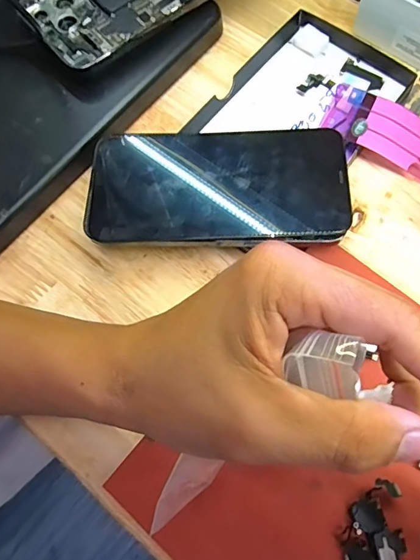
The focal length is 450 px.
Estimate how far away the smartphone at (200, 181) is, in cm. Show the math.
Edge pixels: (88, 192), (349, 186)
Real size parallel to the image plane ≈ 16.1 cm
Size in pixels = √((349 - 88)² + (192 - 186)²) = 261 px
Depth = focal length × real size / size in pixels = 450 × 16.1 / 261 = 27.8 cm
